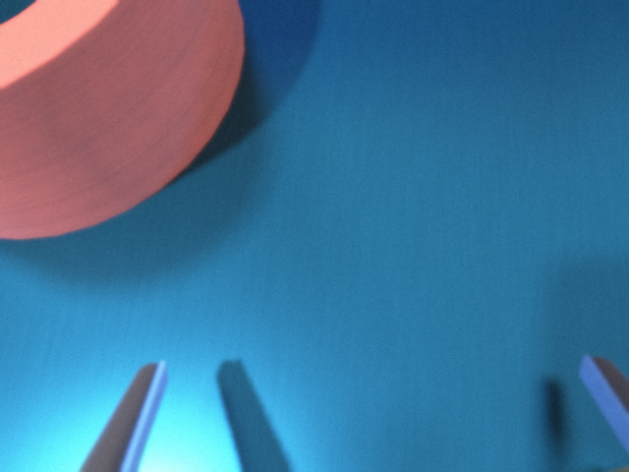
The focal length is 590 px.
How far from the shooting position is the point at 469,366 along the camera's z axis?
0.376ft

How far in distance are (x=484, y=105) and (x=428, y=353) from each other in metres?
0.058

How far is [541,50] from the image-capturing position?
138 millimetres

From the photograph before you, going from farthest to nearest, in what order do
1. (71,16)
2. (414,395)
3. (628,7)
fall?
(628,7) > (414,395) > (71,16)

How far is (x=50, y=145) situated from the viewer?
0.343 ft

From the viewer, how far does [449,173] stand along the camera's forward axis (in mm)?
129

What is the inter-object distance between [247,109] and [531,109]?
0.065m

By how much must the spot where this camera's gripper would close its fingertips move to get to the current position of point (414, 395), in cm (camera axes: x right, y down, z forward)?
(0.9, 0.8, 1.3)

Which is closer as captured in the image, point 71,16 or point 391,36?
point 71,16

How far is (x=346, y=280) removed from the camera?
123 millimetres

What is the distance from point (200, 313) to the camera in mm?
124

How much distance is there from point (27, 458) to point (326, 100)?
9.9cm

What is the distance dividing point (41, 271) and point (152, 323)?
29mm

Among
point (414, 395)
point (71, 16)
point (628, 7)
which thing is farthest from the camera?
point (628, 7)

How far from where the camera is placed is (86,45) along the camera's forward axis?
93mm

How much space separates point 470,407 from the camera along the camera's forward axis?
0.112m

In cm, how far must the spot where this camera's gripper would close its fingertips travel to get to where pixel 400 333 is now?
1.9

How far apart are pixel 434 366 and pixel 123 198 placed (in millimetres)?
75

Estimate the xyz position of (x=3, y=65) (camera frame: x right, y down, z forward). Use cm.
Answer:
(-4.8, -2.6, 9.0)

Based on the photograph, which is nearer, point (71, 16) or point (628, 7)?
point (71, 16)

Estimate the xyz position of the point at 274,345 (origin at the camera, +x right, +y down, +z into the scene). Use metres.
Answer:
(-0.008, 0.022, 0.120)

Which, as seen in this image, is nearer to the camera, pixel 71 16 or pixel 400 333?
pixel 71 16

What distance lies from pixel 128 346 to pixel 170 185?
0.122 feet

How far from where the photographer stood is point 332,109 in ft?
0.452

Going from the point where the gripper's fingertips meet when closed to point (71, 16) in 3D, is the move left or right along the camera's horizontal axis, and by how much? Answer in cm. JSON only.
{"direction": "left", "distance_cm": 4.9}

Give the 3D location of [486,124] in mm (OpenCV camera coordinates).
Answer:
(39, -25, 133)
